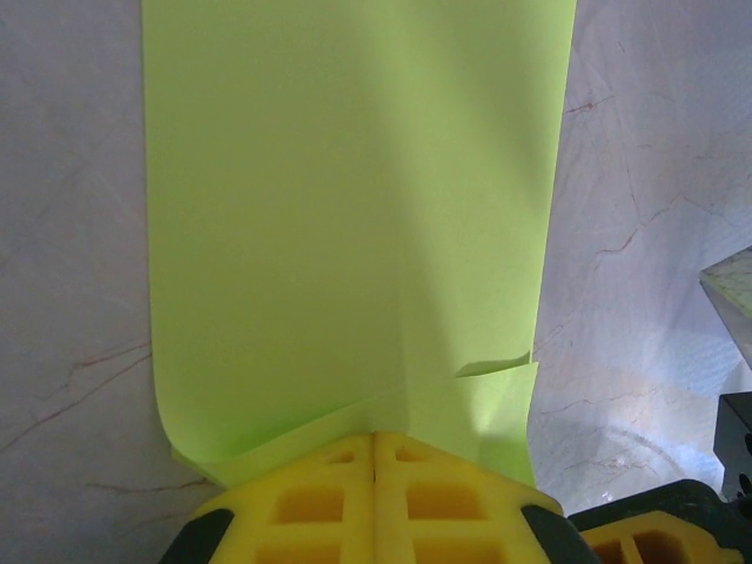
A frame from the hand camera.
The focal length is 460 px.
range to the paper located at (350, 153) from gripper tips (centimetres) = 5.9
